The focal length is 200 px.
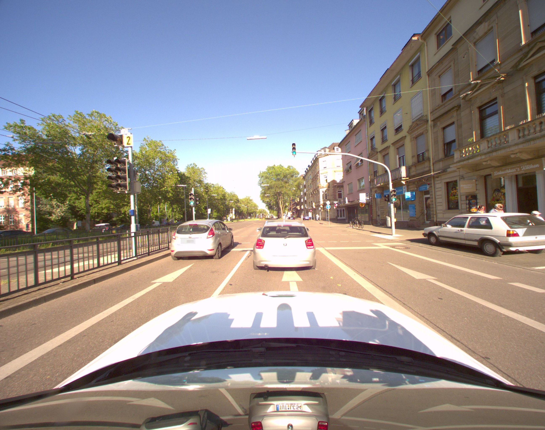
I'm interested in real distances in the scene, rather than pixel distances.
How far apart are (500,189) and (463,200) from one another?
195 centimetres

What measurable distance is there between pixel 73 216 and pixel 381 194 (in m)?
65.0

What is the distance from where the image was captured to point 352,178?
2999cm

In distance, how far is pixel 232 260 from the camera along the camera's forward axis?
7.14 meters

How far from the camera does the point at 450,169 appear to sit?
13.0 metres

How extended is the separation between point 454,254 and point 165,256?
406 inches

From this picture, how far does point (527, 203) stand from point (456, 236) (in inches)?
299

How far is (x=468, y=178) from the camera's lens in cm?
1187

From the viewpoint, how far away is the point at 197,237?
6691 millimetres

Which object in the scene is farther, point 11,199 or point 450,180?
point 11,199

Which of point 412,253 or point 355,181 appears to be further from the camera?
point 355,181

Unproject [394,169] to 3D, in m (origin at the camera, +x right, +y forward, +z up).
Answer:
(10.53, 18.17, 3.88)

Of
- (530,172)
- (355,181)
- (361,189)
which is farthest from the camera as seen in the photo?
(355,181)

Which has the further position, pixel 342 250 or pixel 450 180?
pixel 450 180

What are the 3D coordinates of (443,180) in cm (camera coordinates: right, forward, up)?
(1131, 1379, 220)

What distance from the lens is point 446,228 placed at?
28.3 ft

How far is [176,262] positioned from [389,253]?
308 inches

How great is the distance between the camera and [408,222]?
17.7m

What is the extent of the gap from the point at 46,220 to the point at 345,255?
5530cm

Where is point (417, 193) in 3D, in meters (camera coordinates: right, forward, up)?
(11.42, 16.48, 1.59)

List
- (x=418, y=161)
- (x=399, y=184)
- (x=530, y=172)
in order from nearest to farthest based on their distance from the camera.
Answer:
(x=530, y=172), (x=418, y=161), (x=399, y=184)

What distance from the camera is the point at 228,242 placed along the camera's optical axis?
9046 millimetres

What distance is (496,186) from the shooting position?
37.5 feet
